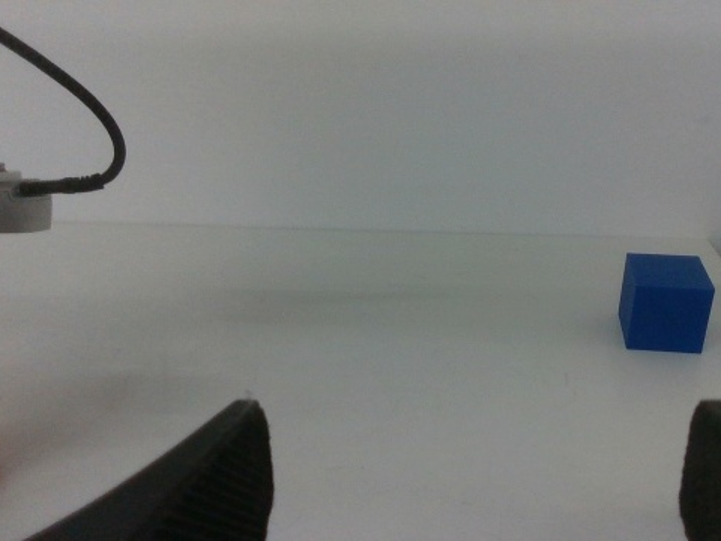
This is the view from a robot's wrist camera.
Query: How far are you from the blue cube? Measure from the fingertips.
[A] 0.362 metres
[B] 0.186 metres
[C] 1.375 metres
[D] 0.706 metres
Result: A
